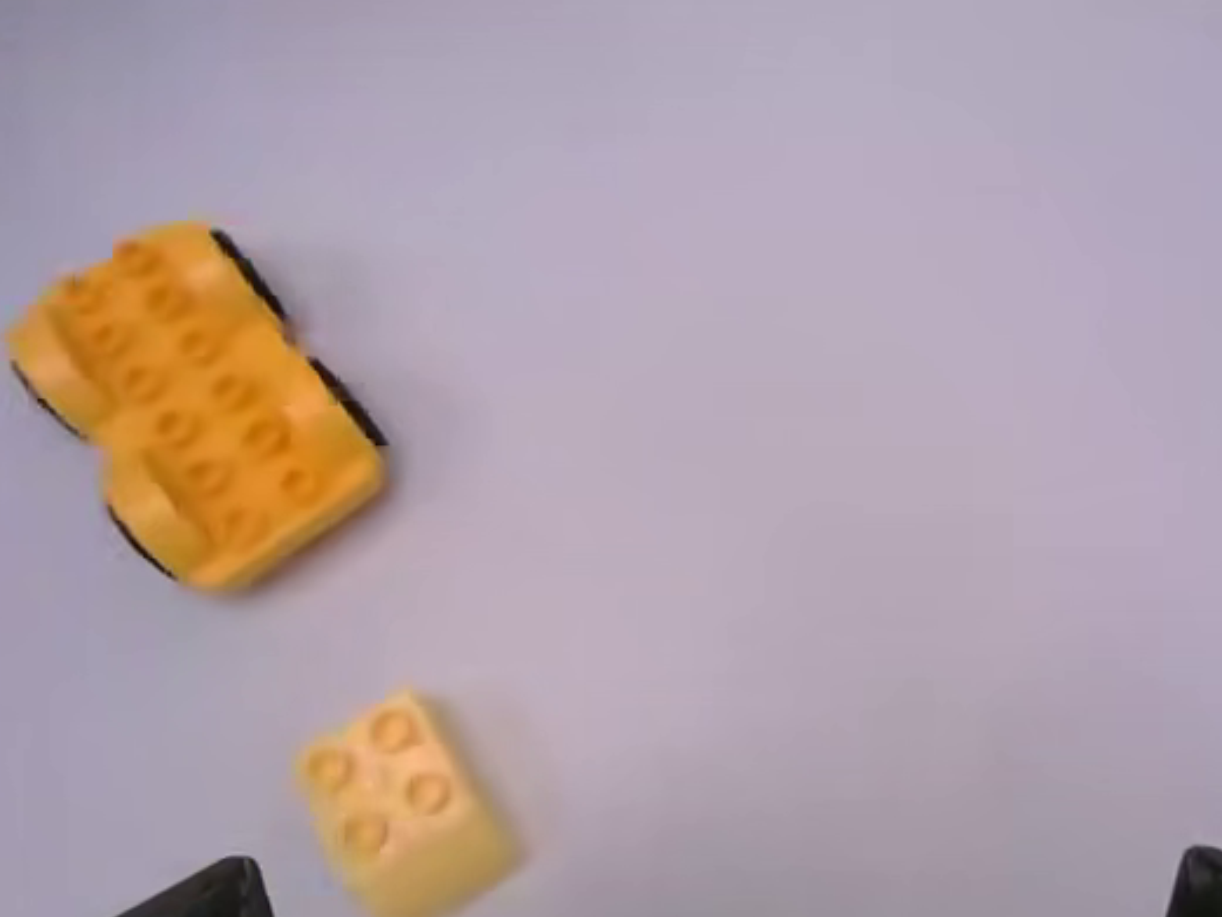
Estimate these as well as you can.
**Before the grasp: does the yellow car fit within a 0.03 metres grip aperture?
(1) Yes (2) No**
(2)

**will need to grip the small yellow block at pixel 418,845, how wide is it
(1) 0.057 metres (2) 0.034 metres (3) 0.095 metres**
(2)

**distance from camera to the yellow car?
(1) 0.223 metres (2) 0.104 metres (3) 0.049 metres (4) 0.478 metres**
(1)

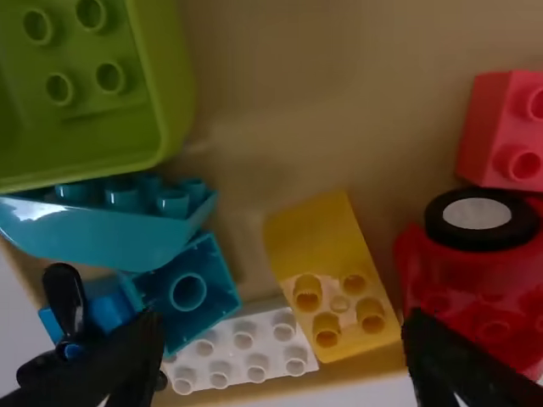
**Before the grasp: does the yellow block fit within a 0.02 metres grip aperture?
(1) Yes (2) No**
(2)

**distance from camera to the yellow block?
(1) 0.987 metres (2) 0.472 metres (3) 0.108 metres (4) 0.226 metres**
(3)

